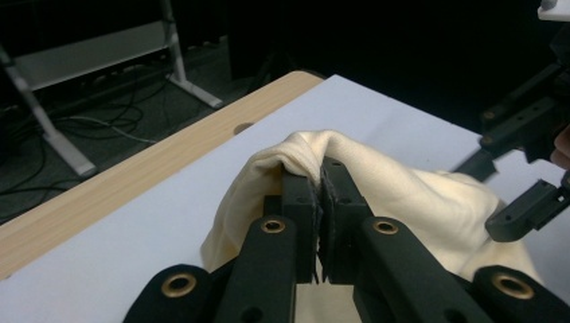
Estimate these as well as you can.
Which has more distance from the camera: the point at (295, 242) or the point at (527, 240)?
The point at (527, 240).
Which has more distance from the camera: the point at (163, 259) or the point at (512, 170)?
The point at (512, 170).
Which has more distance from the camera: the point at (209, 62) or the point at (59, 109)?
The point at (209, 62).
How far is the point at (174, 237) from me, looking through this camera? No need to be exact. Write numbers in words.
Three hundred thirty-two millimetres.
Give me the direct distance from the point at (174, 237) to the point at (512, 170). No need to be exact. Write numbers in words.
Four hundred eighty-nine millimetres.
Measure how far the point at (295, 242) and the point at (163, 259) are from each other. No need to be exact. Write numbers in words.
Two hundred ninety-four millimetres.
